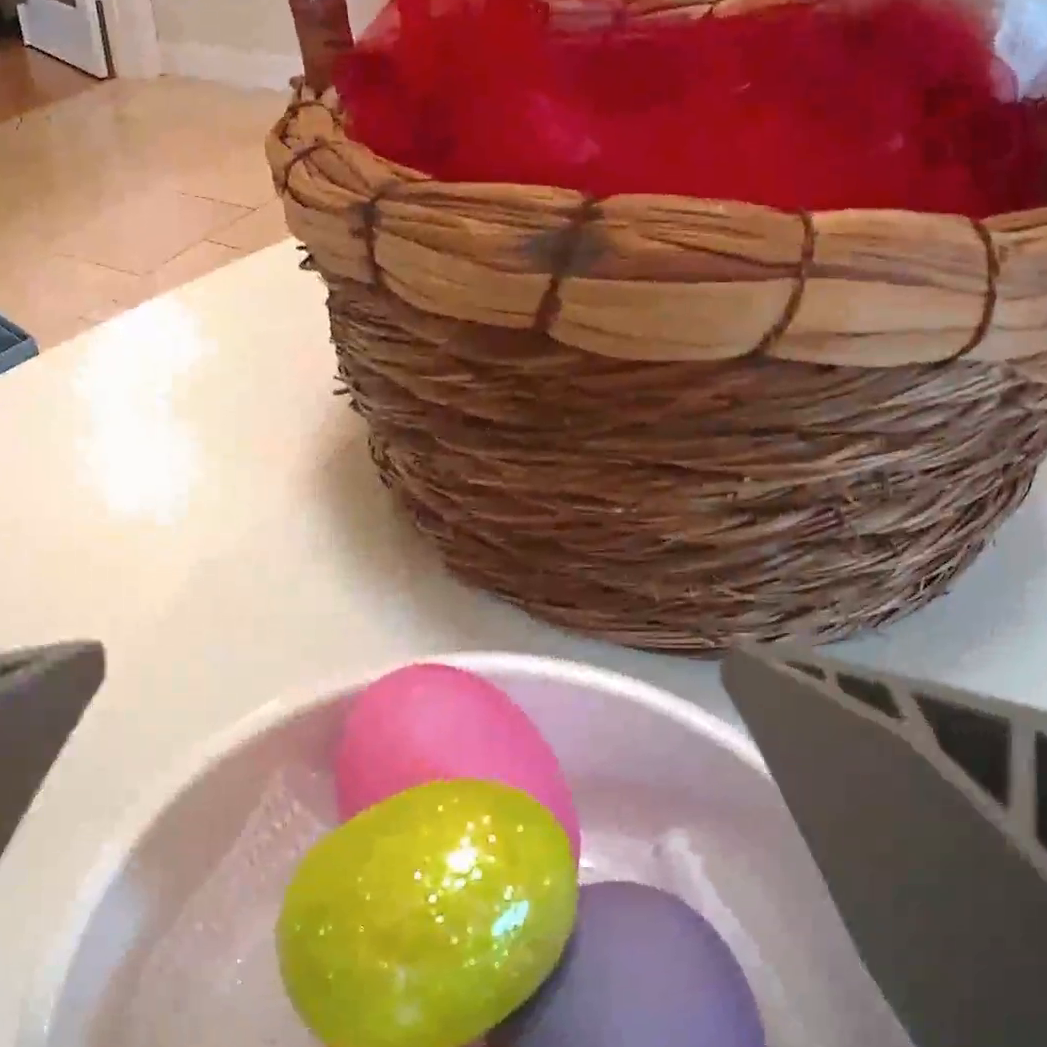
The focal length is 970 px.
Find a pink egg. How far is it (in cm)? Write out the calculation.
Position in the image: (434, 723)
Edges: (342, 731), (560, 768)
Apparent size = √((560 − 342)² + (768 − 731)²) = 221 px
Physical size ≈ 3.8 cm
Depth = focal length × physical size ÷ apparent size = 970 × 3.8 ÷ 221 = 16.7 cm
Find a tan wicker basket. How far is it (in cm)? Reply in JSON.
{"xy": [683, 426], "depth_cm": 19.7}
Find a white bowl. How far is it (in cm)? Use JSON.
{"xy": [158, 1033], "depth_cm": 15.5}
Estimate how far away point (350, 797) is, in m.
0.165
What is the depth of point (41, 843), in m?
0.213
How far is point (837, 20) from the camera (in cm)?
29.9
